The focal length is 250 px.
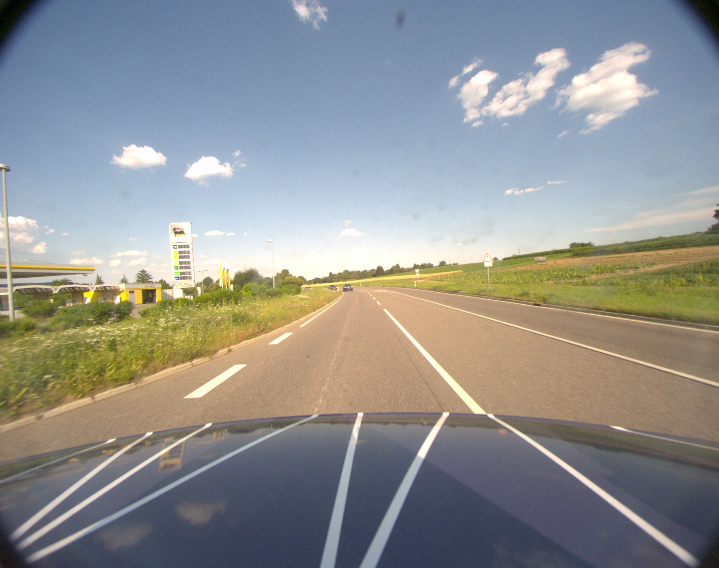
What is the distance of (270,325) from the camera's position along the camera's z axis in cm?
925

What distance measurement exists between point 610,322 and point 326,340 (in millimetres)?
9020

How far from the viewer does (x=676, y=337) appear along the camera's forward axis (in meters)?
6.08

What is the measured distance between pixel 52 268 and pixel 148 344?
36.1m

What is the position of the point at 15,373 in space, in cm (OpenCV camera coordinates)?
(-466, 117, 341)

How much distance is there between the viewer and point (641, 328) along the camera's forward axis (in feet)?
23.7

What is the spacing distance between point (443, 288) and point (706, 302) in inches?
770

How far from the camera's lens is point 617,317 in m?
8.35

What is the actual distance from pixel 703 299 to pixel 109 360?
57.7ft

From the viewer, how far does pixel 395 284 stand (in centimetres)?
5503

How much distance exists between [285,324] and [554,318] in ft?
33.0

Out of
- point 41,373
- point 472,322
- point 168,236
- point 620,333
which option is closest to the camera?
point 41,373

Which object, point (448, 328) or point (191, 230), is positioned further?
point (191, 230)

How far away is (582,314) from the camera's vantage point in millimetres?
9641

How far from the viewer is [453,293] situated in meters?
23.7

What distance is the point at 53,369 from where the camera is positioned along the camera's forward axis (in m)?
3.84

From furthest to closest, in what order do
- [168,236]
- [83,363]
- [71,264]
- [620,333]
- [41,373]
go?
[71,264]
[168,236]
[620,333]
[83,363]
[41,373]

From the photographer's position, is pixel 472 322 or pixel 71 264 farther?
pixel 71 264

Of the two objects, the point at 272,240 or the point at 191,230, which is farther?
the point at 272,240

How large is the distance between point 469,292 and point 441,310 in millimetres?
9540

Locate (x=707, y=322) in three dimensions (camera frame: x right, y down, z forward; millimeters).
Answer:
(8736, 893, 6357)

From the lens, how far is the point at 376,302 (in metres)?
19.3

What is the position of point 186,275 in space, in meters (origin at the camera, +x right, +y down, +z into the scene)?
(-13.18, -0.88, 19.05)
